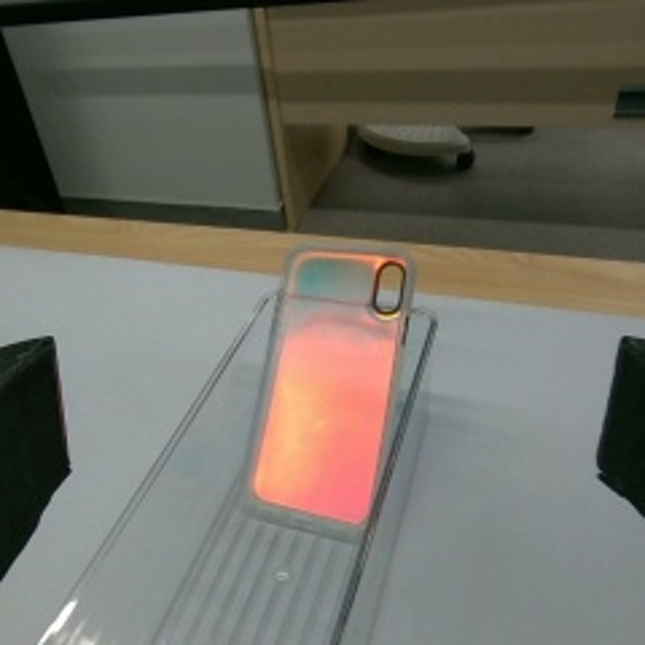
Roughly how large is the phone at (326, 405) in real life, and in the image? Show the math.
Actual size ≈ 14.9 cm
Endpoints: (309, 524), (351, 247)
Size in pixels = √((351 − 309)² + (524 − 247)²) = 280 px
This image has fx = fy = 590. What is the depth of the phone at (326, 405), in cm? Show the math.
Depth = focal length × actual size ÷ size in pixels = 590 × 14.9 ÷ 280 = 31.4 cm
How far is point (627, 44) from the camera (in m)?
1.148
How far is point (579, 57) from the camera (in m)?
1.195
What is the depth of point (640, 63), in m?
1.162
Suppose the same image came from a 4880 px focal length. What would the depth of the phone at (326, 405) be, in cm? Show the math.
Depth = focal length × actual size ÷ size in pixels = 4880 × 14.9 ÷ 280 = 259.7 cm
